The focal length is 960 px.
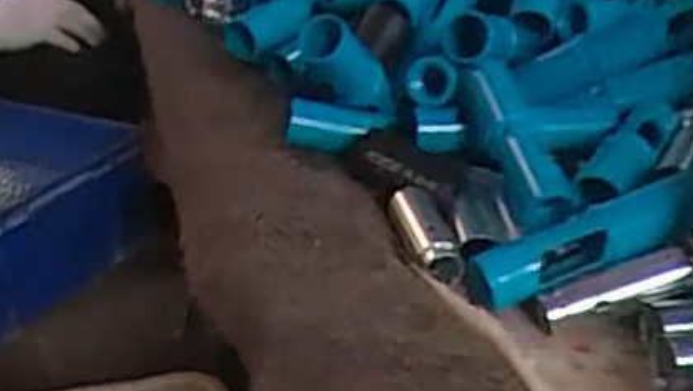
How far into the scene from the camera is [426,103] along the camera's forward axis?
1.933 feet

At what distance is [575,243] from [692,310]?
0.210ft

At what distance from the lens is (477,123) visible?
57.7 centimetres

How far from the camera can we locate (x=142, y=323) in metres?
1.50

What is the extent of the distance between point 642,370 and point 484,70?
0.22m

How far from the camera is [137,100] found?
1208 millimetres

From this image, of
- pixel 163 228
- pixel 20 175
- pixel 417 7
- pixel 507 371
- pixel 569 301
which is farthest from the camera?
pixel 163 228

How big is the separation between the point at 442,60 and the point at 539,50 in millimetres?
105

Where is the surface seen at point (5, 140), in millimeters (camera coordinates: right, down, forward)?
(-402, -65, 1111)

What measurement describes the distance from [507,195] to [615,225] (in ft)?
0.29

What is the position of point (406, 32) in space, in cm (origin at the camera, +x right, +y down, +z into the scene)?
(4.0, -10.9, 65.6)

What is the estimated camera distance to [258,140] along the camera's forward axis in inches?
24.47

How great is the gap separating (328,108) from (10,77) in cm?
77.3

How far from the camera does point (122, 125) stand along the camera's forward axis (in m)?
1.04

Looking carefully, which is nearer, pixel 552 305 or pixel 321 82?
pixel 552 305

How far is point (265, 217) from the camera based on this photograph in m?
0.54

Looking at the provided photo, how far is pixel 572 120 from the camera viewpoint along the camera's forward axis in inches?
23.57

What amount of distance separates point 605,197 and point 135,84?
0.83 metres

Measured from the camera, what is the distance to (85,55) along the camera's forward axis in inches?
49.07

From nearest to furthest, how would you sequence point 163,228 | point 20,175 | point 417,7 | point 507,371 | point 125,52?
point 507,371 → point 417,7 → point 20,175 → point 125,52 → point 163,228

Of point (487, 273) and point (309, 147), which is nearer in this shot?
point (487, 273)

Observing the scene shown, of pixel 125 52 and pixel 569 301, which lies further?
pixel 125 52

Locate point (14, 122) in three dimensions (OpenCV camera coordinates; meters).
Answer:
(-0.393, -0.087, 1.114)
